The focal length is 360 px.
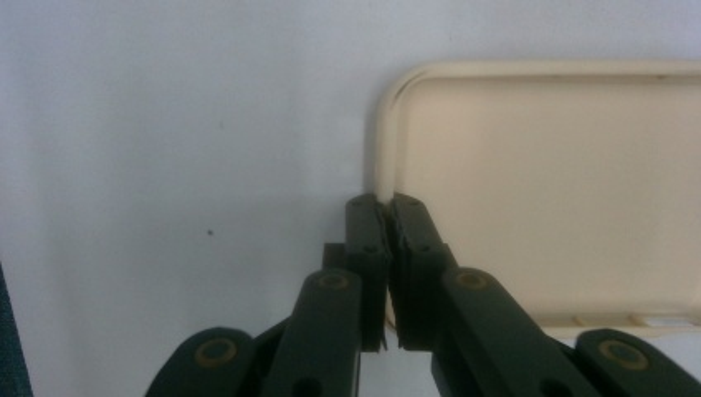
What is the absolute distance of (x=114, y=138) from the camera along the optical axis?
0.335ft

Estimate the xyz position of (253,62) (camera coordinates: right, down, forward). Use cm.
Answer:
(-2.7, -3.8, 9.9)

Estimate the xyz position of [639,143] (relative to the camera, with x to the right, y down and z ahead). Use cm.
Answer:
(7.5, -1.4, 9.3)

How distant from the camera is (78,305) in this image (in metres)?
0.11

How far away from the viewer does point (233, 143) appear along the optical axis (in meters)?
0.10

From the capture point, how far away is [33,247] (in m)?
0.11

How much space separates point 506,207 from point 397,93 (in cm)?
4.4

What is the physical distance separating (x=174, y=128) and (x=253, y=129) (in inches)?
0.89

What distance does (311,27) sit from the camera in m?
0.10

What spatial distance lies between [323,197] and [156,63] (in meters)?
0.06

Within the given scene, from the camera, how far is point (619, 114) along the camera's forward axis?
9.1cm

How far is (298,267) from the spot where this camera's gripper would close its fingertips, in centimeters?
3.0

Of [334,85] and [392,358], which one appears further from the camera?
[392,358]

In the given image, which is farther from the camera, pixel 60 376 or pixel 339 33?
pixel 60 376

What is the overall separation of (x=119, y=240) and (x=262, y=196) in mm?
46

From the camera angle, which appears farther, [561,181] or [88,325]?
[88,325]

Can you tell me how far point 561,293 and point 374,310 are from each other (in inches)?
2.55

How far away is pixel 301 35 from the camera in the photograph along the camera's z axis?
0.10 metres

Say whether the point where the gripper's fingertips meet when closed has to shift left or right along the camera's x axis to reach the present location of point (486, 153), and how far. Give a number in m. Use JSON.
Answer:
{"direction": "right", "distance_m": 0.026}

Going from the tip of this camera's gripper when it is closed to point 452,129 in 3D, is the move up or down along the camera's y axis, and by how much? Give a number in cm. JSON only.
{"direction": "up", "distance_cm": 2.4}

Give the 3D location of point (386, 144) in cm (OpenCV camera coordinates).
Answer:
(1.1, -1.6, 10.7)

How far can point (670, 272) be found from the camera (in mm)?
105

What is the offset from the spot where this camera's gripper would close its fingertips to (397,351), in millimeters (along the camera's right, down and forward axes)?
(8, 47, 12)

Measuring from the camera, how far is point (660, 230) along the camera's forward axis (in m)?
0.10
